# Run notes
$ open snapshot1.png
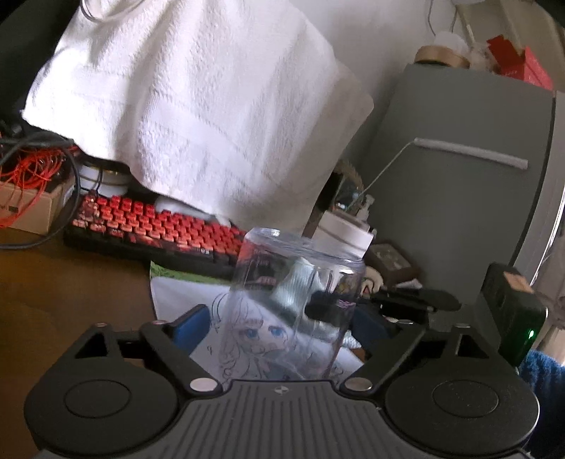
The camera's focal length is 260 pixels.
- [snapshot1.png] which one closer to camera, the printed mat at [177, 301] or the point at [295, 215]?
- The printed mat at [177, 301]
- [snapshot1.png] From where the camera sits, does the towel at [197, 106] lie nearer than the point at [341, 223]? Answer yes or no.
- Yes
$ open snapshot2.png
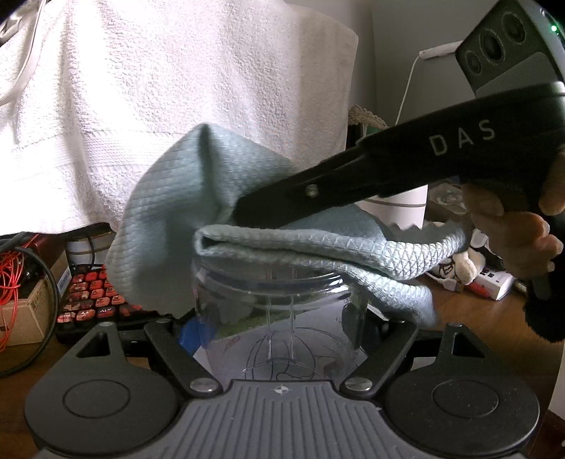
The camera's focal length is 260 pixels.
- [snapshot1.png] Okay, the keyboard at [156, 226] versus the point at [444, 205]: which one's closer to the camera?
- The keyboard at [156, 226]
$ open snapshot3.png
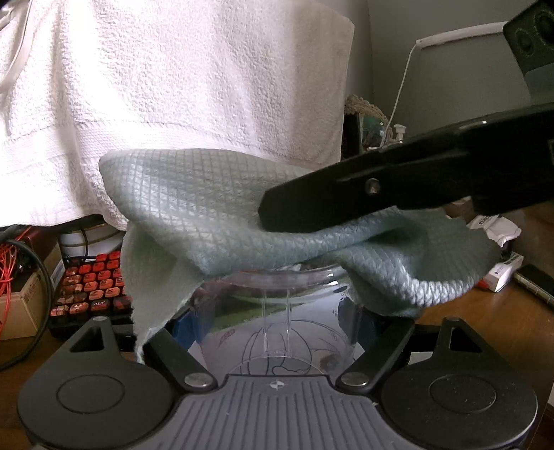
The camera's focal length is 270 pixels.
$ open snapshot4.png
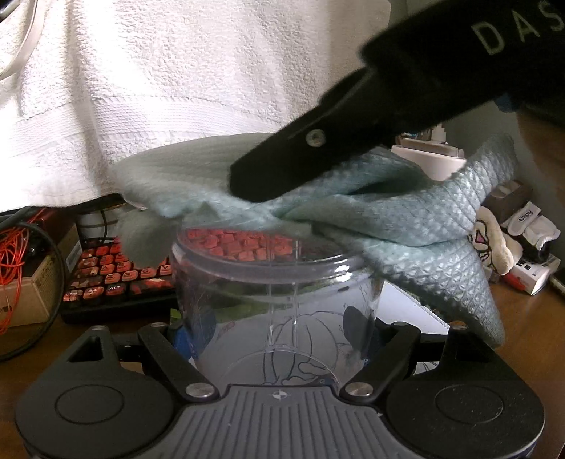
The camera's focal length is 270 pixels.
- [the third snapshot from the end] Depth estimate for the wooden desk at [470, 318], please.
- Roughly 9.1 in
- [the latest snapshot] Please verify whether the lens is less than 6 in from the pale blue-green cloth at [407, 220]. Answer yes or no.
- Yes
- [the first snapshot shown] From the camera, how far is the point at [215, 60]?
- Roughly 12.0 in
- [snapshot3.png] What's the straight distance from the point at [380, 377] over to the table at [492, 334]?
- Roughly 9.2 in
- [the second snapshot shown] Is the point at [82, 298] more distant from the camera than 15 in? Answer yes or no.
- No
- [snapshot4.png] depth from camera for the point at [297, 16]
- Roughly 11.1 in
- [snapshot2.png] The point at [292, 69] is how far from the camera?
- Roughly 13.2 in
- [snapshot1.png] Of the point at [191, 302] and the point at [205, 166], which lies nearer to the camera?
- The point at [191, 302]
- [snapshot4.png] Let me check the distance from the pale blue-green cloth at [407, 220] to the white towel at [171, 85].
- Roughly 11.3 in
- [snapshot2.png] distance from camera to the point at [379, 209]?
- Roughly 11.0 in
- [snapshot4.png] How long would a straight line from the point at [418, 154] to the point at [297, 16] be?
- Roughly 9.6 in
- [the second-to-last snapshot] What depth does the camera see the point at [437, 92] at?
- Roughly 15.4 in
